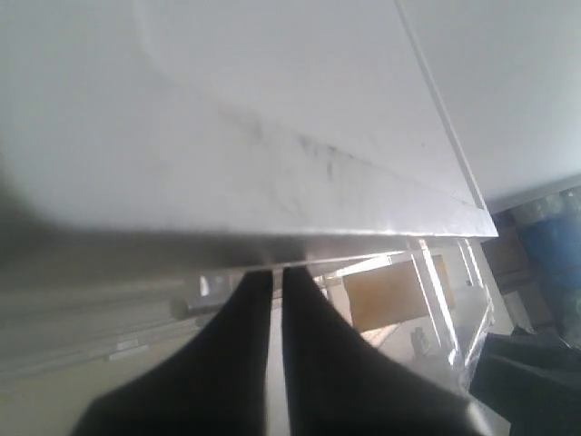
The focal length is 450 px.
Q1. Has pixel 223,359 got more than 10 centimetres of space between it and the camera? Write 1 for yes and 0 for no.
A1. 0

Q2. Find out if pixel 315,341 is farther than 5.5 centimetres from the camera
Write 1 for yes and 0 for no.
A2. 1

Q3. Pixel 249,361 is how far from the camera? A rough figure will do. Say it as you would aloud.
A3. Seven centimetres.

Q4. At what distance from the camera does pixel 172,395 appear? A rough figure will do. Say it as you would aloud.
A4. Six centimetres.

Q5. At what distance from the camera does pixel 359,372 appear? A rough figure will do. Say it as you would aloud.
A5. Seven centimetres.

